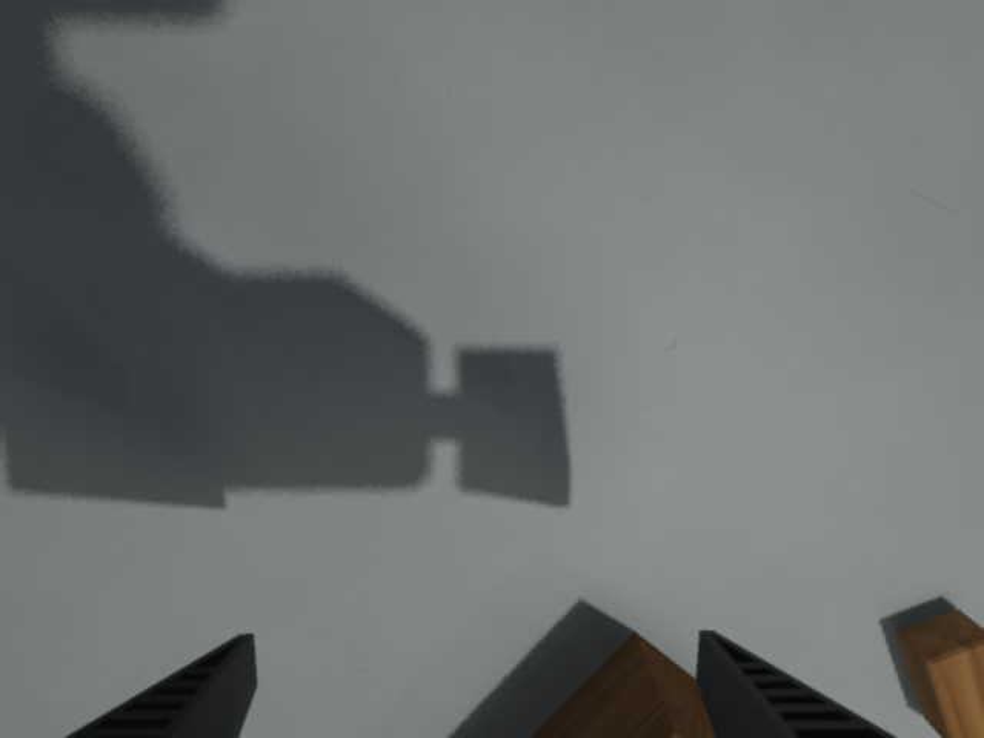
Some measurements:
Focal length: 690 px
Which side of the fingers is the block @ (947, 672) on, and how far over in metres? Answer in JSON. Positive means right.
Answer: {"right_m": 0.118}
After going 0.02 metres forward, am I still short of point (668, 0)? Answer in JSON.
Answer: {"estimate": true}
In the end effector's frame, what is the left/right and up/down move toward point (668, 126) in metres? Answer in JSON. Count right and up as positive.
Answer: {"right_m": 0.044, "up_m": 0.102}
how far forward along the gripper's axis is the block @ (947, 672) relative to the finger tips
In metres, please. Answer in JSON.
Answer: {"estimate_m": 0.036}
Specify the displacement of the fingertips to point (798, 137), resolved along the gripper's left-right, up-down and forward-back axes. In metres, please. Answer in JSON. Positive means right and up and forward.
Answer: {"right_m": 0.075, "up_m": 0.099, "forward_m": 0.051}
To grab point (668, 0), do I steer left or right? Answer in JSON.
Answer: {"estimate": "right"}
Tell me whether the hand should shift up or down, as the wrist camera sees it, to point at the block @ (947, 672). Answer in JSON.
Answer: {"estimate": "down"}
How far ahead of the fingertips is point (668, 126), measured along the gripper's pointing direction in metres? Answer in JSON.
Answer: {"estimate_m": 0.051}
